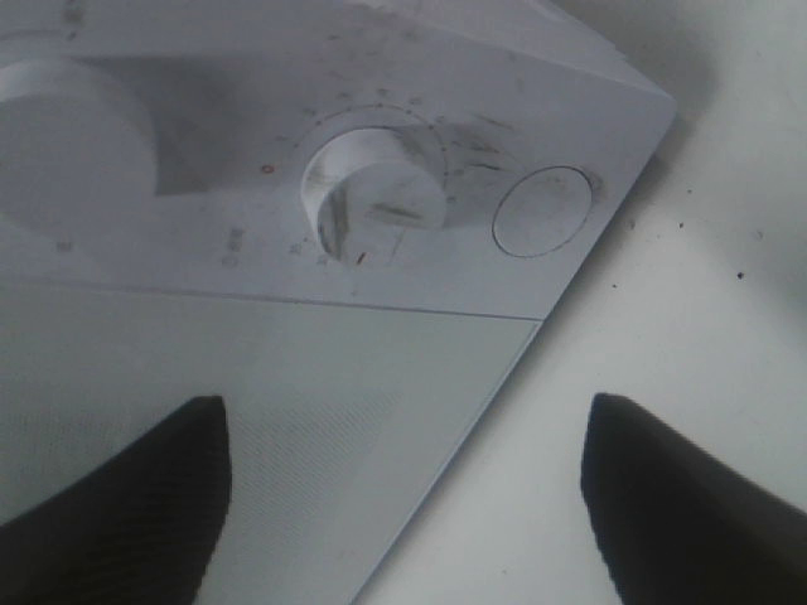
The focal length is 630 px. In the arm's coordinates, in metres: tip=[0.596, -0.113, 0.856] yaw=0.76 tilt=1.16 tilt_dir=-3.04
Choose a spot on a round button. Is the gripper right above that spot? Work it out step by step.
Round button: pixel (542, 214)
Going straight down, the gripper lands at: (774, 438)
Error right in the picture ≈ -0.039 m
Error up in the picture ≈ 0.070 m
Picture right, in the arm's axes = (cos(yaw), sin(yaw)) = (cos(0.76), sin(0.76)) = (0.725, 0.689)
Picture up, in the arm's axes = (-sin(yaw), cos(yaw)) = (-0.689, 0.725)
Move = error right · picture right + error up · picture up = -0.039 · (0.725, 0.689) + 0.070 · (-0.689, 0.725) = (-0.077, 0.024) m
Goal = tip + move = (0.596, -0.113) + (-0.077, 0.024) = (0.519, -0.089) m
Length of the move = √((-0.077)² + 0.024²) = 0.081 m
Lined up (within 0.02 m)? 0.081 ≥ 0.02, so no
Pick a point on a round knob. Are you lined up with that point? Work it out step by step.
Round knob: pixel (371, 188)
Going straight down, the gripper lands at: (774, 438)
Error right in the picture ≈ -0.027 m
Error up in the picture ≈ 0.062 m
Picture right, in the arm's axes = (cos(yaw), sin(yaw)) = (cos(0.76), sin(0.76)) = (0.725, 0.689)
Picture up, in the arm's axes = (-sin(yaw), cos(yaw)) = (-0.689, 0.725)
Move = error right · picture right + error up · picture up = -0.027 · (0.725, 0.689) + 0.062 · (-0.689, 0.725) = (-0.062, 0.026) m
Goal = tip + move = (0.596, -0.113) + (-0.062, 0.026) = (0.534, -0.087) m
Length of the move = √((-0.062)² + 0.026²) = 0.067 m
Lined up (within 0.02 m)? 0.067 ≥ 0.02, so no
